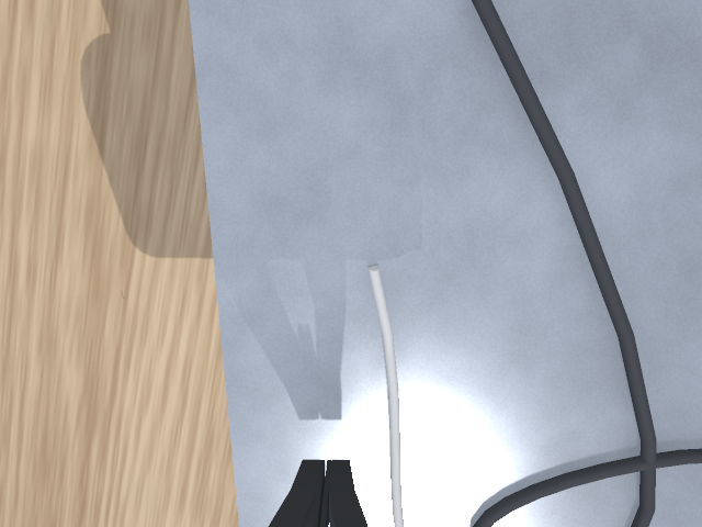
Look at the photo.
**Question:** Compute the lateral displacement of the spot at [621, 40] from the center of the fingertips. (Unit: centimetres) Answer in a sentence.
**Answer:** The TCP must translate sideways to align with the spot at [621, 40], by 10.1 cm right.

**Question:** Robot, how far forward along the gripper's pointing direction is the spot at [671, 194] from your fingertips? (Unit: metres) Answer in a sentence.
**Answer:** The forward distance from the fingertips along the gripper's axis to the spot at [671, 194] is 0.021 m.

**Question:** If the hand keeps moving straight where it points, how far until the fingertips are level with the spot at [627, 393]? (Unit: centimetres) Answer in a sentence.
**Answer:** The fingertips would draw even with the spot at [627, 393] after a forward move of 2.0 cm.

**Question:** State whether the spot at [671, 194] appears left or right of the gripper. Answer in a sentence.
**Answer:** Relative to the gripper, the spot at [671, 194] is on the right.

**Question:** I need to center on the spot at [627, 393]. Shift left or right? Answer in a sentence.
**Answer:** In this image, the spot at [627, 393] sits on the gripper's right.

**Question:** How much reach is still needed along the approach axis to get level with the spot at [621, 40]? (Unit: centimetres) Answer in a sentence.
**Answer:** Along where the gripper points, the separation between its tips and the spot at [621, 40] is 2.1 cm.

